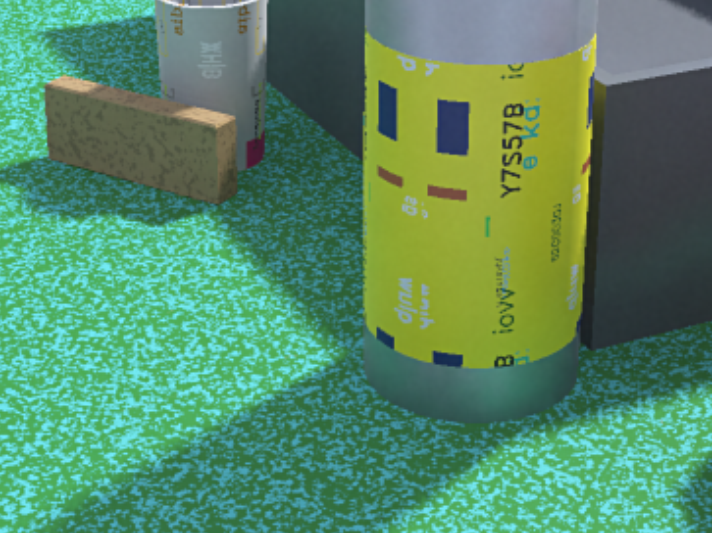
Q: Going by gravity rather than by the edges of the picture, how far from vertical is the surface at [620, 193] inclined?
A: 0 degrees
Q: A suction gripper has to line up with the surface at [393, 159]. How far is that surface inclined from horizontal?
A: 90 degrees
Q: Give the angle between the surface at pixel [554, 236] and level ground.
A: 90 degrees
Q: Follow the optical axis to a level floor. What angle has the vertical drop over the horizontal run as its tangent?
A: 27 degrees
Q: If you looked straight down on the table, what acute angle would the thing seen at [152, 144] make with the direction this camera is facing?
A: 58 degrees
